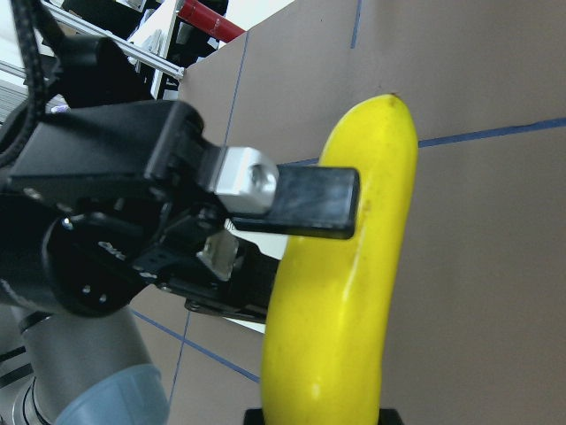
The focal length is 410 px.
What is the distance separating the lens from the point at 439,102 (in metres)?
0.562

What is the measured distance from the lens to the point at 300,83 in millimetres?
836

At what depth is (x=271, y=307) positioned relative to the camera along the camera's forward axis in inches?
5.81

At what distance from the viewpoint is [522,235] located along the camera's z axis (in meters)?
0.440

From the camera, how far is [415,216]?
55.0 centimetres

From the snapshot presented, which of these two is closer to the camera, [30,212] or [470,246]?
[30,212]

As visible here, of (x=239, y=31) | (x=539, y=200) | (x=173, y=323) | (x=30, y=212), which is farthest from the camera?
(x=239, y=31)

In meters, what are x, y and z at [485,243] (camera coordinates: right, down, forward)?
(0.231, 0.038, 0.469)

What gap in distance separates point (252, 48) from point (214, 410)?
0.838m

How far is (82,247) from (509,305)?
42.3cm

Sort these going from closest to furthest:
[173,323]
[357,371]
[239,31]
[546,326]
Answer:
[357,371] < [546,326] < [173,323] < [239,31]

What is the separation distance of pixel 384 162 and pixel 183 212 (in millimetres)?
74

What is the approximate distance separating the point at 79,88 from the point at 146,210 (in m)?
0.079

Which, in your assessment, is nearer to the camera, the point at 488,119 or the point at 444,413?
the point at 444,413

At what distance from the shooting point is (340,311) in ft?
0.428

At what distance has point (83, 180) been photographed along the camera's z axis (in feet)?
0.434

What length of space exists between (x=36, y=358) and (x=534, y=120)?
51.8cm

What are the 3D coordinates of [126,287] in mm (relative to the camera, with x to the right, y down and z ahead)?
(-77, 37, 201)

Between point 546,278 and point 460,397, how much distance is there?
0.520ft

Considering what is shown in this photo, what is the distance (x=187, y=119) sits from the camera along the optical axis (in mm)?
127

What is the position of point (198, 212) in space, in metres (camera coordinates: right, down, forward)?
(-0.028, 0.001, 0.133)

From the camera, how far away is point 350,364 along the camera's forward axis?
0.128 metres

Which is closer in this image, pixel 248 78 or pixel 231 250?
pixel 231 250
